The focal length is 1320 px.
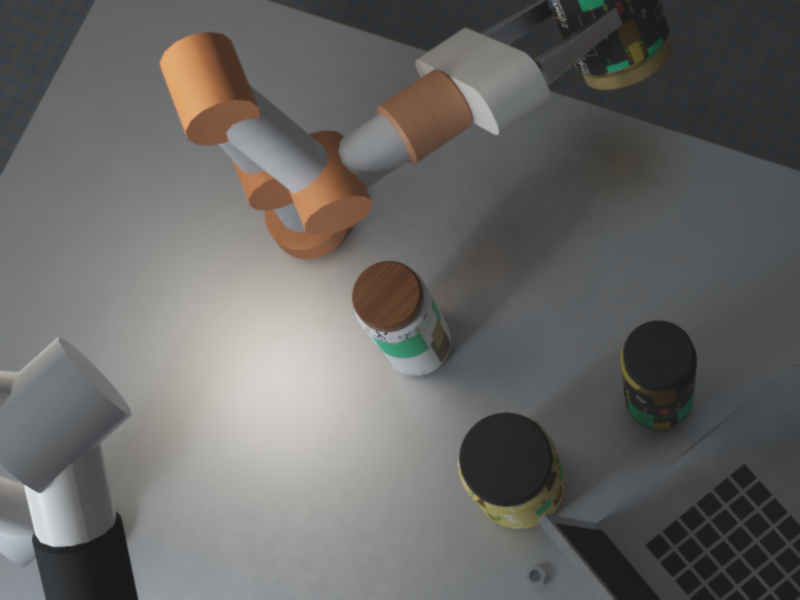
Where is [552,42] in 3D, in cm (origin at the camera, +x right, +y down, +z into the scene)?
(25.6, -43.2, 221.5)

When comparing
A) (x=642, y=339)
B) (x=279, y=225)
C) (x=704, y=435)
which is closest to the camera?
(x=642, y=339)

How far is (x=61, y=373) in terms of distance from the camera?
0.70 metres

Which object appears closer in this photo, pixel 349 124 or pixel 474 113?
pixel 474 113

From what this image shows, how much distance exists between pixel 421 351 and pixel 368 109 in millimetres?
292

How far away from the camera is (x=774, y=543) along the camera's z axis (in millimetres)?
1114

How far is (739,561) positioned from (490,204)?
0.40 meters

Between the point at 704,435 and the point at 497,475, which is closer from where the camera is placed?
the point at 497,475

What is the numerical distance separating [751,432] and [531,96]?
355 mm

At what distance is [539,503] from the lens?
1.08 meters

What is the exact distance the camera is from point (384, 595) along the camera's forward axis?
1.18 metres

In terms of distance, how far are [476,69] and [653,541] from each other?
16.87 inches

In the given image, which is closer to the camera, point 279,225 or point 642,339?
point 642,339

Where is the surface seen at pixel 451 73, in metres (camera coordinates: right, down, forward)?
(0.042, -0.187, 1.087)

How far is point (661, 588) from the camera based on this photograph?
112.1 cm

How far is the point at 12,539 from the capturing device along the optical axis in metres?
1.11

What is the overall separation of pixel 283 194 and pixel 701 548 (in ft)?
1.54

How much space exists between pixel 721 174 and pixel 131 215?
583mm

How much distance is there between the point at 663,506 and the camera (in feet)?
3.75

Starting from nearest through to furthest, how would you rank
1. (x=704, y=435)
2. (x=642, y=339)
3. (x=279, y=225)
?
(x=642, y=339) < (x=704, y=435) < (x=279, y=225)

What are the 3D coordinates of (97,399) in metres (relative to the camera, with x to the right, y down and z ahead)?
(-0.161, 0.053, 0.703)

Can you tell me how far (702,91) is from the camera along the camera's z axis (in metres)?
2.14

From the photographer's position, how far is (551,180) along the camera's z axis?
4.151 ft
